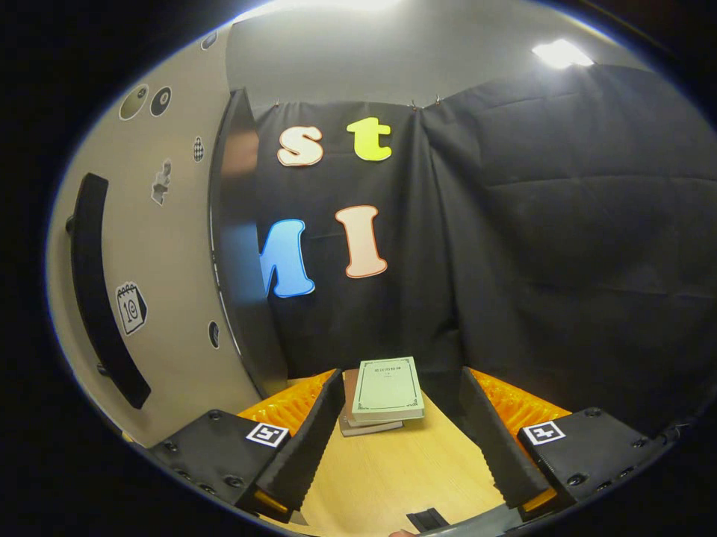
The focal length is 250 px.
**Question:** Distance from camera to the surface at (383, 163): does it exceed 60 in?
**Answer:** No.

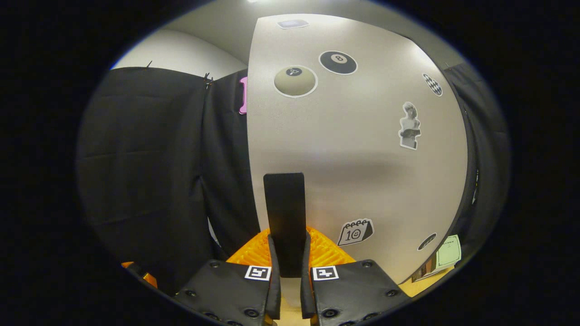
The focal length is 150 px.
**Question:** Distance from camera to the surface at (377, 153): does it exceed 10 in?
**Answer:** No.

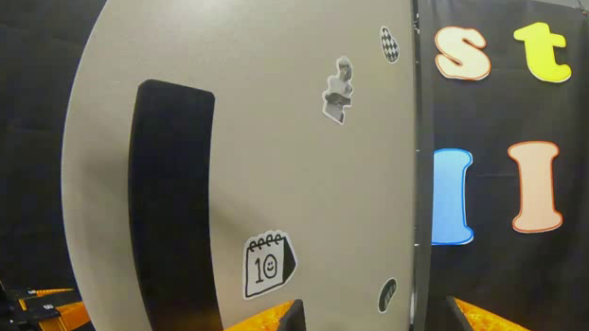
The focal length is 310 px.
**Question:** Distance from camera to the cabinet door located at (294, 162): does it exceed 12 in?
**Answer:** No.

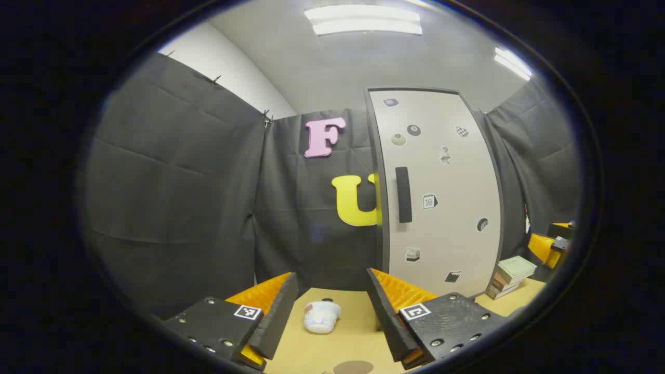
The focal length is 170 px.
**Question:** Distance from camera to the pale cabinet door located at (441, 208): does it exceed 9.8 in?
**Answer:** Yes.

